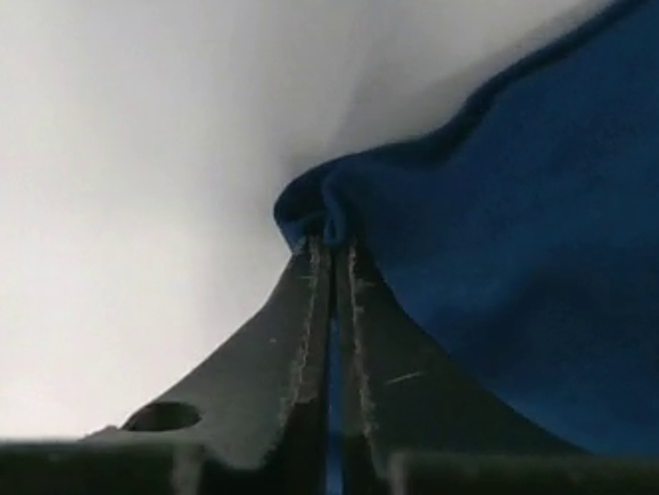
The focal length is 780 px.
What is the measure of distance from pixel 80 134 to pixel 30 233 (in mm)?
25

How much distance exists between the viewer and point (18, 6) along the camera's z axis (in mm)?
141

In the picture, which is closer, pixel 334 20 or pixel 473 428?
pixel 473 428

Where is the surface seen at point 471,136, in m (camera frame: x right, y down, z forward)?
(0.026, -0.020, 0.144)

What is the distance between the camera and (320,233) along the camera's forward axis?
153 millimetres

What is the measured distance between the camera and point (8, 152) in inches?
6.01

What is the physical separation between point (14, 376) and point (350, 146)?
0.093 m

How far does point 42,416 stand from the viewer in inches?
7.01

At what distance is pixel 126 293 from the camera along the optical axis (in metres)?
0.164

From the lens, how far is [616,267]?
152 mm

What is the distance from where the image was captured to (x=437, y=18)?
0.138 metres

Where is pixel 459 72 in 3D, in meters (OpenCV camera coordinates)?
(0.024, -0.032, 0.142)

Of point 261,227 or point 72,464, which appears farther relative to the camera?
point 261,227

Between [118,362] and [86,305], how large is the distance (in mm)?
15

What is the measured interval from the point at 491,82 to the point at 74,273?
0.304ft

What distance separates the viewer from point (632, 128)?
0.140m

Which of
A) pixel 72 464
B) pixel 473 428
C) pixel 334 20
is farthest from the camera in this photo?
pixel 334 20

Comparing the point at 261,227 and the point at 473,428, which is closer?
the point at 473,428

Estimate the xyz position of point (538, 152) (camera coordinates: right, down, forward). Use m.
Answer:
(0.039, -0.018, 0.143)

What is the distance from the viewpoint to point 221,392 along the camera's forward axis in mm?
79

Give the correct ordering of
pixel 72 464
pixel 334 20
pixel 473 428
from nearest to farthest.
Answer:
pixel 72 464
pixel 473 428
pixel 334 20

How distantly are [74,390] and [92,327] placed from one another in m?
0.018

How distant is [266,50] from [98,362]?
0.079 meters
